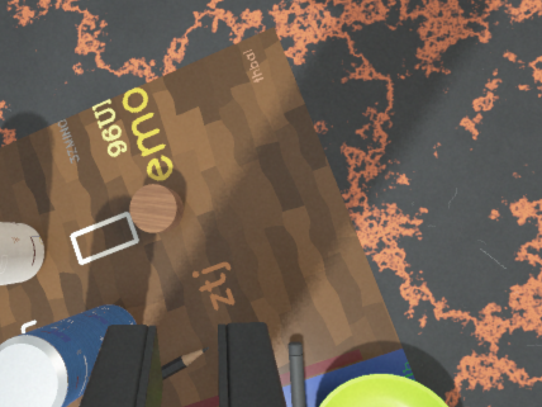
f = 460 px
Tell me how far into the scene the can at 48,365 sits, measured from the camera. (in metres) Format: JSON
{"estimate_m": 0.253}
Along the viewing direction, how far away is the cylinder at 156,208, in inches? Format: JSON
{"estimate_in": 14.5}
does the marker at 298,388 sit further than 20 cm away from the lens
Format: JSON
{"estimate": true}
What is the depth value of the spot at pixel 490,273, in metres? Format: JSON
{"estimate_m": 0.377}
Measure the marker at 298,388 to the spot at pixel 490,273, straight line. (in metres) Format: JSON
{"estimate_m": 0.172}
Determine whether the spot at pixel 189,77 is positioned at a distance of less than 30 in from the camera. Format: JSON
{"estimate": true}
